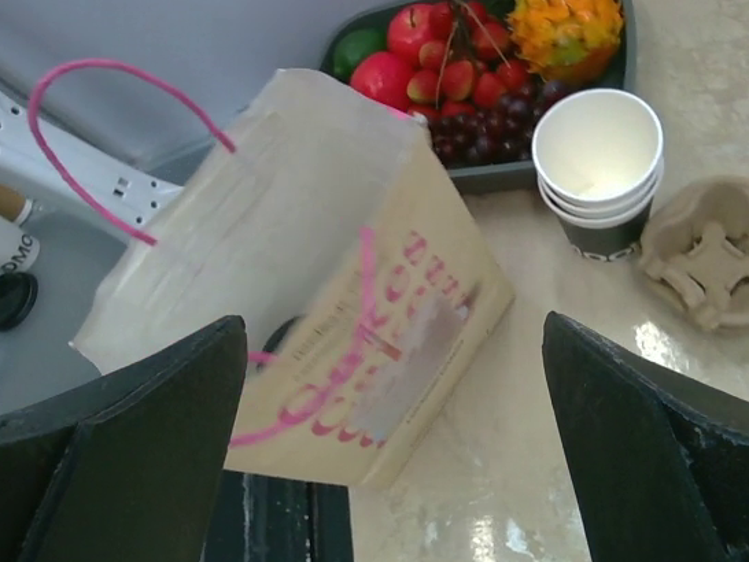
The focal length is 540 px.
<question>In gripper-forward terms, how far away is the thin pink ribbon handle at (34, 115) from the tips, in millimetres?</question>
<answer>Around 254 mm forward.</answer>
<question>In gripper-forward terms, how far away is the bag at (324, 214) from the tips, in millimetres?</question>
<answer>Around 191 mm forward.</answer>
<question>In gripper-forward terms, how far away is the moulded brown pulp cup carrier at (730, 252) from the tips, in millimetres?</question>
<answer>Around 193 mm forward.</answer>
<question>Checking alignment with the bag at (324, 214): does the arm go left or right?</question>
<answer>Going by the photo, left.</answer>
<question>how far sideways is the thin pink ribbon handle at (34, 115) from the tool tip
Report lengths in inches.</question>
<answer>10.6 in to the left or so.</answer>
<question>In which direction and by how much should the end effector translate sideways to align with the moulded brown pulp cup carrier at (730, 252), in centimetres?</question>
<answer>Best guess: 26.4 cm to the right.</answer>
